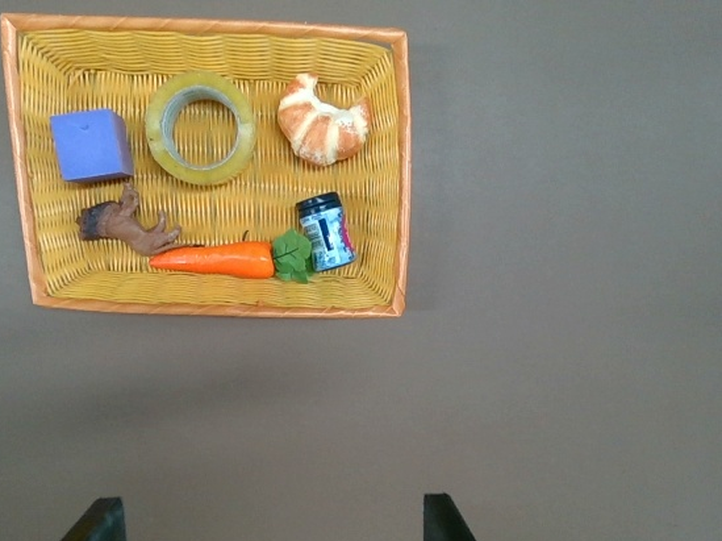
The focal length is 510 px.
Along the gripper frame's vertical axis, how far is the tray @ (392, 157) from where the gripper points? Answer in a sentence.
For the arm to point straight at the tray @ (392, 157), its up/down shift in the tool frame is 18.4 cm up.

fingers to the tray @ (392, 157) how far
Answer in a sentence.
The gap between the jaw tips and the tray @ (392, 157) is about 44.5 cm.

